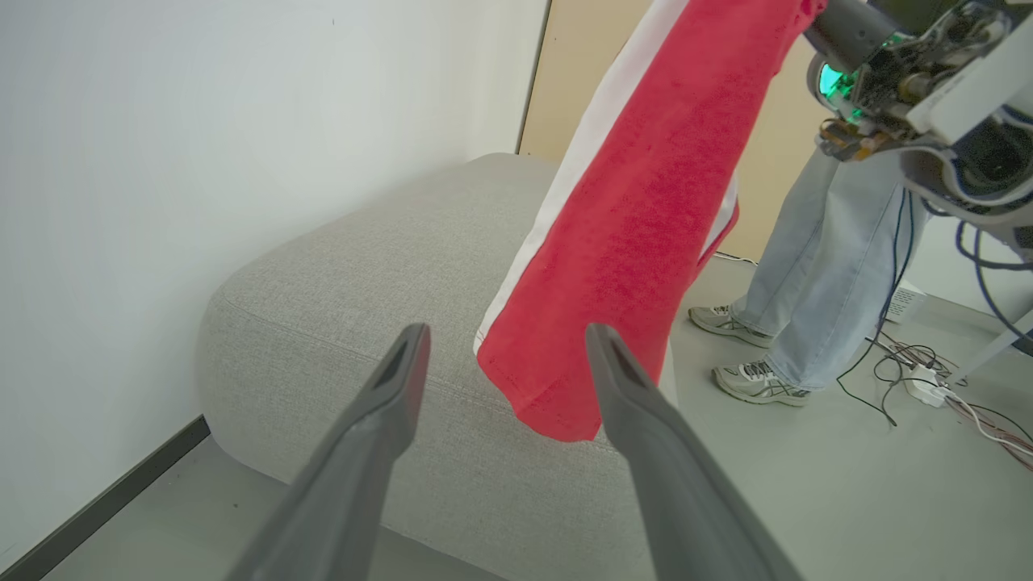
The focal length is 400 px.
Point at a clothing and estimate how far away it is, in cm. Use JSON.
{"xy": [812, 301], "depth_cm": 88.3}
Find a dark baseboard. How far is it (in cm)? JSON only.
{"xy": [106, 501], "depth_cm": 47.0}
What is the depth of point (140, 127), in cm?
38.6
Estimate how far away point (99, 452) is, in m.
0.45
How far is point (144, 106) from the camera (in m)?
0.38
